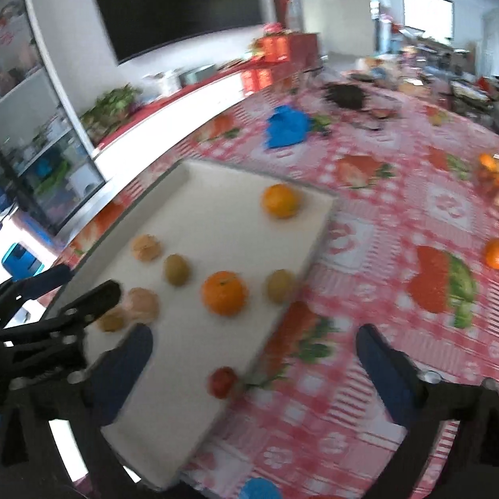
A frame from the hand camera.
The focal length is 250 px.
Hey, how wide's the orange at (223, 292)? Report lengths in cm. Don't use digits.
three centimetres
Estimate how far the small red tomato at (223, 379) lies from the orange at (223, 292) in the physical scene. Report lengths in cm. Don't use digits.
six centimetres
The orange at (223, 292) or the small red tomato at (223, 379), which one's closer?
the small red tomato
